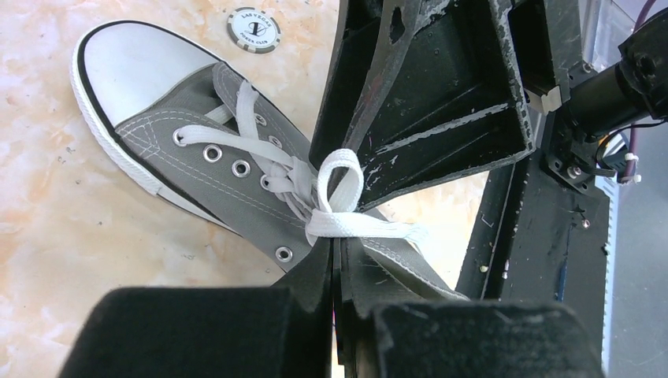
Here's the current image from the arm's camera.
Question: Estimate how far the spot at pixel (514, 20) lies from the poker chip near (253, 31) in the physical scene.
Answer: 20.1 centimeters

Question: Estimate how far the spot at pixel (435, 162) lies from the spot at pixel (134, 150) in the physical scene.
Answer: 14.5 centimeters

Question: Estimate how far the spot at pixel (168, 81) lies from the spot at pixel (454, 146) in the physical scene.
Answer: 14.5 centimeters

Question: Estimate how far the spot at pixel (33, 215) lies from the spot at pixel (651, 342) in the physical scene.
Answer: 50.3 centimeters

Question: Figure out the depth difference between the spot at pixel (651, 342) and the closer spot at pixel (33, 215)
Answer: 15.5 centimeters

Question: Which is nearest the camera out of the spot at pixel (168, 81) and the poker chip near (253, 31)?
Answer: the spot at pixel (168, 81)

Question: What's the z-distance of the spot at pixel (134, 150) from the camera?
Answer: 17.0 centimeters

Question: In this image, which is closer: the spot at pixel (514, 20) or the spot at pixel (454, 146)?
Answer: the spot at pixel (514, 20)

